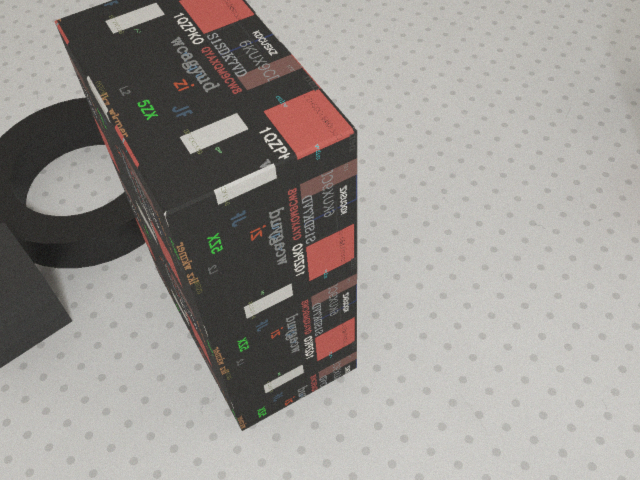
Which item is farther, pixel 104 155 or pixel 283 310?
pixel 104 155

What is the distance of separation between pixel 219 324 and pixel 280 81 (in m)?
0.090

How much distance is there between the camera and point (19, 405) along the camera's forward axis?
349 millimetres

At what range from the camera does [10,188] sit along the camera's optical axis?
0.401 m

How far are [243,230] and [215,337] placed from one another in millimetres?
56

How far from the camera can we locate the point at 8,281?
34.0cm

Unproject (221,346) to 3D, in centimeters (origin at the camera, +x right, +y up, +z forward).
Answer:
(-3.7, -4.1, 26.9)

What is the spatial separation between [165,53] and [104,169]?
214 millimetres

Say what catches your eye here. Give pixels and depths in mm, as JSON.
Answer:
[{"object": "box", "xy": [231, 187], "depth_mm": 207}]

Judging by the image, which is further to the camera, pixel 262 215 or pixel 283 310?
pixel 283 310

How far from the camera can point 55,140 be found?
17.21 inches

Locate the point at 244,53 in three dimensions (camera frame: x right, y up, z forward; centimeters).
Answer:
(-2.6, 6.3, 24.0)

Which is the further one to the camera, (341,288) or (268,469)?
(268,469)

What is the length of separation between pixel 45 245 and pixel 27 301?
0.044m

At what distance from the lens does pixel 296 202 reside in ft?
0.749

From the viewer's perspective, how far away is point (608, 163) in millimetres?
425

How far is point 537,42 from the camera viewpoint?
49.3 centimetres

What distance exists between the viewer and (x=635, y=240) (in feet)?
1.285
